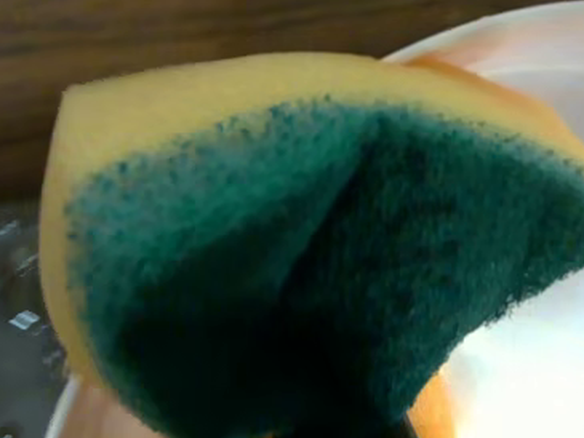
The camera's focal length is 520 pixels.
Depth of the surface at column 373, row 40 from the viewer? Use mm. Number only.

111

Could you estimate how far the surface at column 543, row 66 is from the camera? Use mm. Number only.

123

Which one is less deep in the scene, the surface at column 388, row 434 or the surface at column 36, row 43?

surface at column 388, row 434

which is nearer, the surface at column 68, row 66 or the surface at column 583, row 2

surface at column 68, row 66

what is distance of the surface at column 12, row 162 to the camera
Use mm. Number only.

98

